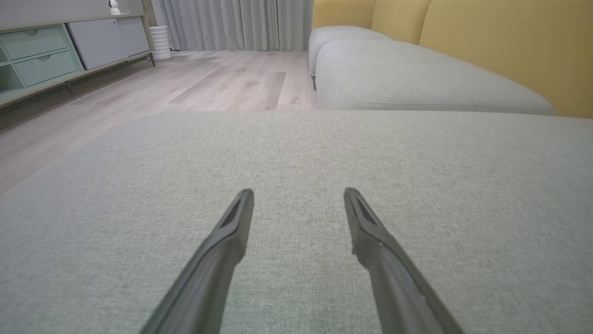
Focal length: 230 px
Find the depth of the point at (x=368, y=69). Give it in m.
The distance from the camera to the point at (x=368, y=69) is 0.697 meters.

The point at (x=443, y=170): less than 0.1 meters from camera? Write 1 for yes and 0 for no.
0

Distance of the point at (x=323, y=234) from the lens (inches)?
From the lens, the point at (x=323, y=234) is about 6.4 inches away.

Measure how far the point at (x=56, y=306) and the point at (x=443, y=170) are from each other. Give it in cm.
The distance of the point at (x=56, y=306) from the point at (x=443, y=170) is about 31.1 centimeters.

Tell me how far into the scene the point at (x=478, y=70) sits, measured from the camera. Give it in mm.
The camera sees the point at (x=478, y=70) at a depth of 696 millimeters.

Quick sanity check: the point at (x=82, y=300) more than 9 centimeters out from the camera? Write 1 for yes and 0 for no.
1

